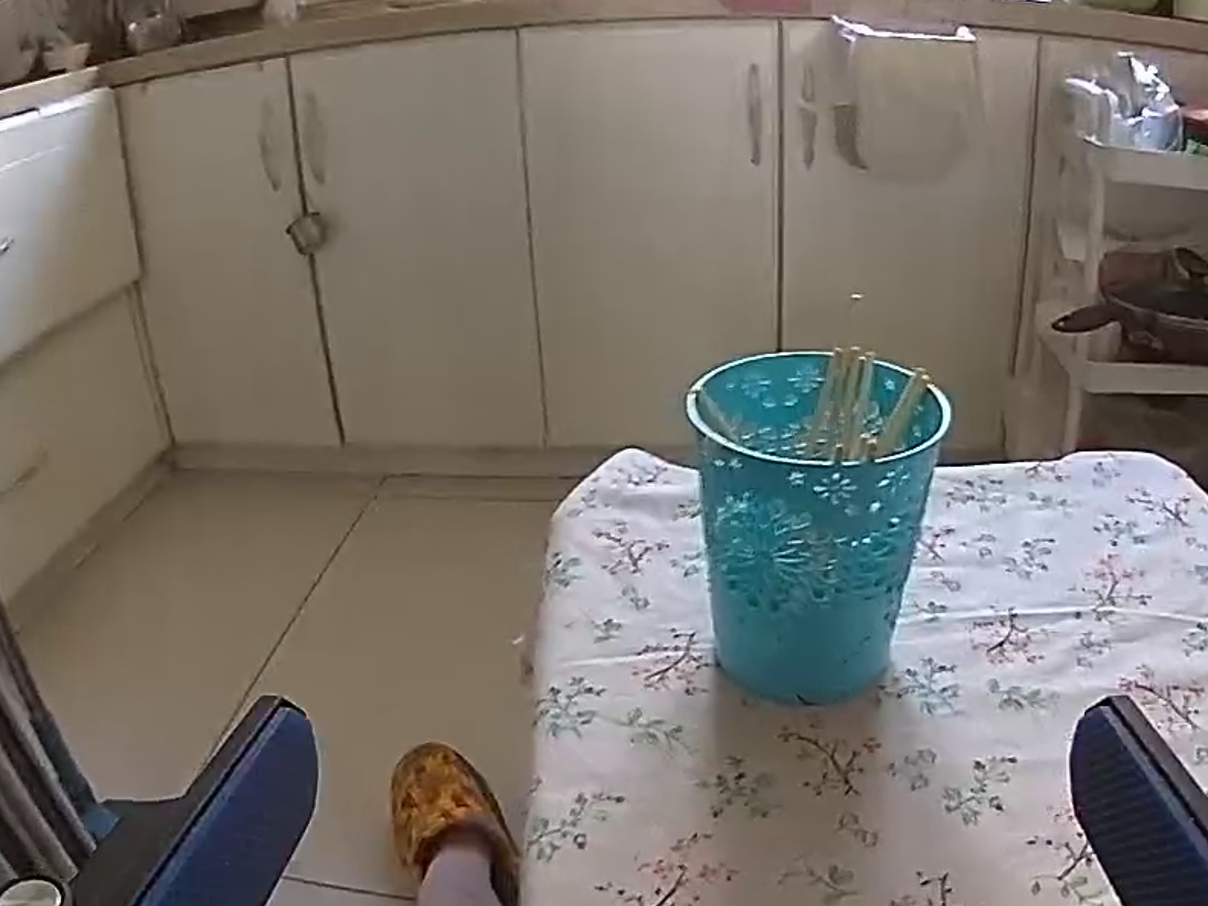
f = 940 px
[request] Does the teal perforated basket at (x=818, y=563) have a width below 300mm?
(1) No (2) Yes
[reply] 2
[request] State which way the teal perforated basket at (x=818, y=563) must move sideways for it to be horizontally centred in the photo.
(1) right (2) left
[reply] 2
